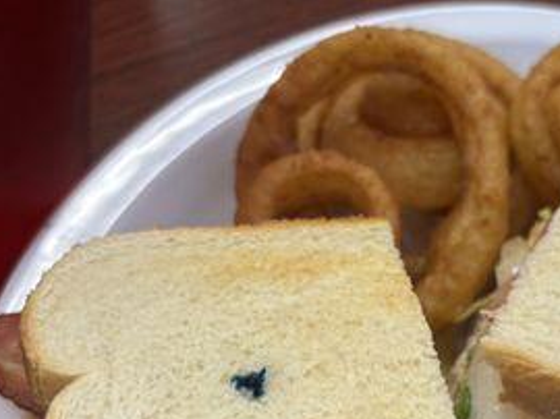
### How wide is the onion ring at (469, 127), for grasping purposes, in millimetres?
I'd say 79 mm.

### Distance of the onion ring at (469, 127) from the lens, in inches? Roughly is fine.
The camera is 21 in from the onion ring at (469, 127).

